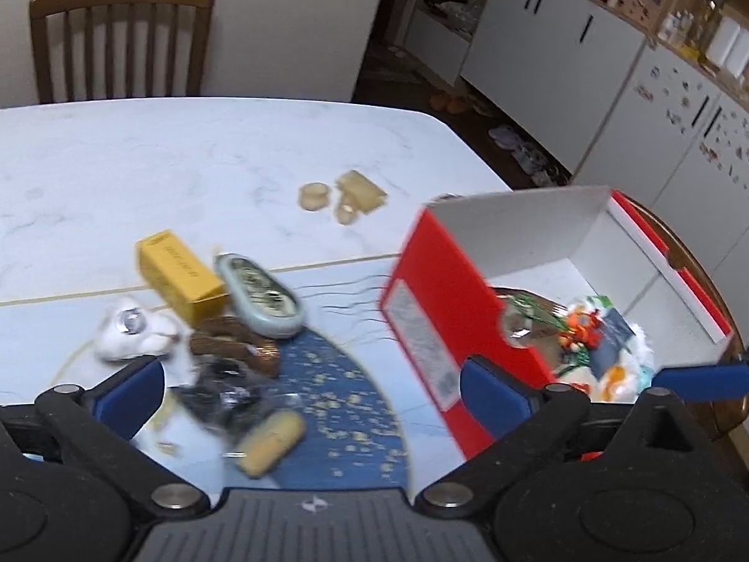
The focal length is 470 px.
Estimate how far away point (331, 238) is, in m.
0.435
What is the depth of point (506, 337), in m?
0.258
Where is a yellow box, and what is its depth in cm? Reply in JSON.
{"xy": [192, 289], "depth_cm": 31.8}
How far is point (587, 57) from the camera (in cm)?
176.7
